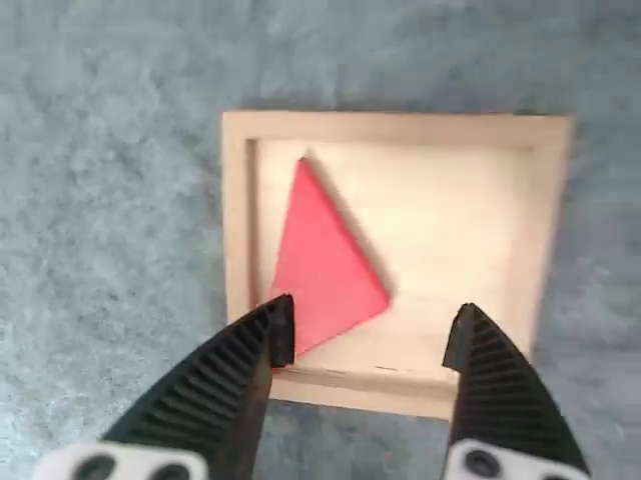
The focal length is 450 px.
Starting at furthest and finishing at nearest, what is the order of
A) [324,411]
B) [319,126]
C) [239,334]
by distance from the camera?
[324,411], [319,126], [239,334]

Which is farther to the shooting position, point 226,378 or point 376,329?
point 376,329

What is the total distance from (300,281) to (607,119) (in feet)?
0.428

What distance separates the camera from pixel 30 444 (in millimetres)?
290

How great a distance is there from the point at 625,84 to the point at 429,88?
6.6 cm

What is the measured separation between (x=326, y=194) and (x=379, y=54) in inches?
2.27

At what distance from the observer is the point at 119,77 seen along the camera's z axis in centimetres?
20.3

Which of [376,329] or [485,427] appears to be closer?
[485,427]

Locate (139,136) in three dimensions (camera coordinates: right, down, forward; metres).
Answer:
(-0.081, -0.046, 0.210)

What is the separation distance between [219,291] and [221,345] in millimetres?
121

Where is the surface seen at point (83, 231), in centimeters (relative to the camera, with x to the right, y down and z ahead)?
(-12.1, -0.2, 23.8)

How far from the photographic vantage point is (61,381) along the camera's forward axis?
0.270 m

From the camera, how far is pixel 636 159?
0.161 m

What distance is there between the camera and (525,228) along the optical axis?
0.171m

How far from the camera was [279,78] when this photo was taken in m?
0.186

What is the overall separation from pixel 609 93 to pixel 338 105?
0.315 feet

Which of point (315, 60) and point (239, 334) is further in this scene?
point (315, 60)

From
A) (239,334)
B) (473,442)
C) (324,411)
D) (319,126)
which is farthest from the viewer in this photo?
(324,411)

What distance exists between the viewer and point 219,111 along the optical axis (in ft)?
0.643

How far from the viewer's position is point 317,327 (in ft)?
0.665

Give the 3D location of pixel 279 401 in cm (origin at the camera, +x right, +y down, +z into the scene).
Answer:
(-1.8, 8.3, 22.8)

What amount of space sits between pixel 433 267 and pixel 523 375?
0.304 ft

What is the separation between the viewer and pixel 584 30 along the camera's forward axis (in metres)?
0.154
